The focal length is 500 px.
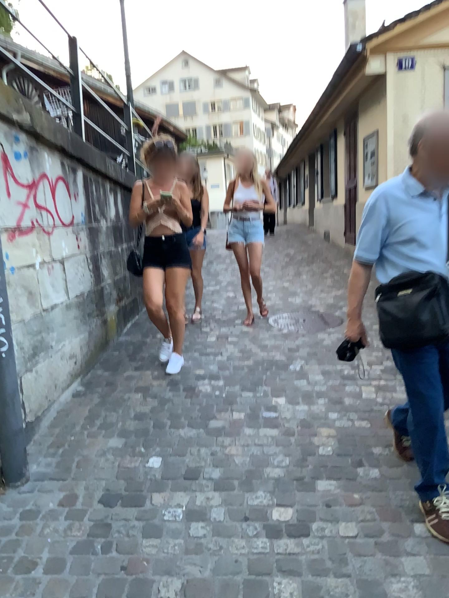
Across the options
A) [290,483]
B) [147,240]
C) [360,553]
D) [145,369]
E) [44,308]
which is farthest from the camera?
[145,369]

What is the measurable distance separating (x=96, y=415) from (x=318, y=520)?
1.55 meters

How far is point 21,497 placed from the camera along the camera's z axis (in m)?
2.23

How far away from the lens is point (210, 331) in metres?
4.72

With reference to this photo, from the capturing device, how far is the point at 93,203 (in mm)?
4078

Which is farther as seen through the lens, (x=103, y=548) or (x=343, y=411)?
(x=343, y=411)

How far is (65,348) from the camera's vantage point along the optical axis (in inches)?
128

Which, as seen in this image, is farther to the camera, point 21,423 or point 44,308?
point 44,308

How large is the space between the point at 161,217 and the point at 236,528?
2206 mm

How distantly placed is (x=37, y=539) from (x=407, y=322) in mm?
1647

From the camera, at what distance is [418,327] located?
184 centimetres

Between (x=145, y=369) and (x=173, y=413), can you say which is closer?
(x=173, y=413)

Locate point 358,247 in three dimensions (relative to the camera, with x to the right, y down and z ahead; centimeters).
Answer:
(56, -19, 207)

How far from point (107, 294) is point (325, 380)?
6.73 ft

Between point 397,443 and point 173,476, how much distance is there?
1.08 m

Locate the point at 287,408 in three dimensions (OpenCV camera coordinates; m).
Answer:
(0.39, 0.71, 3.05)

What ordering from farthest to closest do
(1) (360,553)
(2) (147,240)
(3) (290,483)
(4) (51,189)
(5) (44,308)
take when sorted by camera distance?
(2) (147,240)
(4) (51,189)
(5) (44,308)
(3) (290,483)
(1) (360,553)

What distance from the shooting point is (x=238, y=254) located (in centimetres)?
489

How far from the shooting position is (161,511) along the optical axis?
209cm

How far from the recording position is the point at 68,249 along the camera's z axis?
3.40 metres

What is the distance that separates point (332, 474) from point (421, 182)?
137cm

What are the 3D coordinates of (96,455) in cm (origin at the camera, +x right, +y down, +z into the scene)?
(-66, 84, 256)

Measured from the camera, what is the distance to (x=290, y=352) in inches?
161
